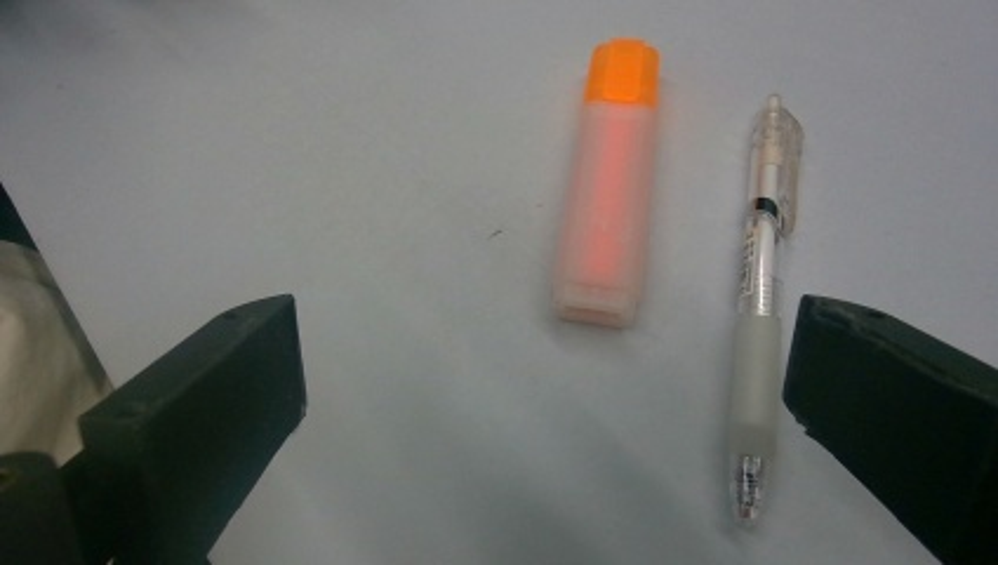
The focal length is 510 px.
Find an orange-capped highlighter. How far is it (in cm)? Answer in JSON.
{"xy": [603, 229], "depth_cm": 15.0}
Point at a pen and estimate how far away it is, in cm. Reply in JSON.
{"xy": [777, 135], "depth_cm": 17.5}
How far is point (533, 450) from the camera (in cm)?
13.5
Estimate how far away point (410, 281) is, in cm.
16.4
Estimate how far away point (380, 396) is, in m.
0.14
